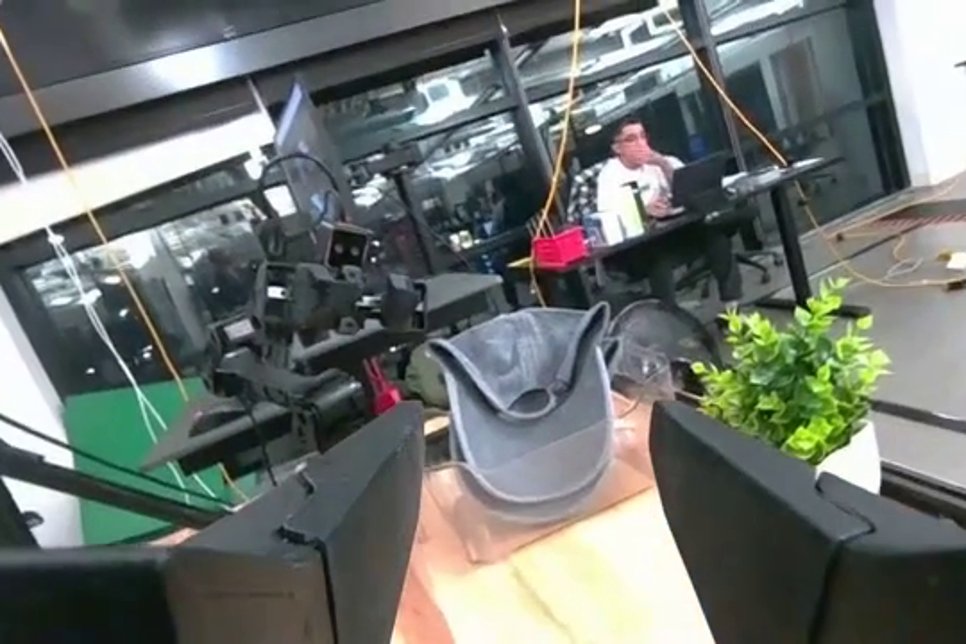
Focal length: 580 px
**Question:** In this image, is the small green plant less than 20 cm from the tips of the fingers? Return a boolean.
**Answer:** false

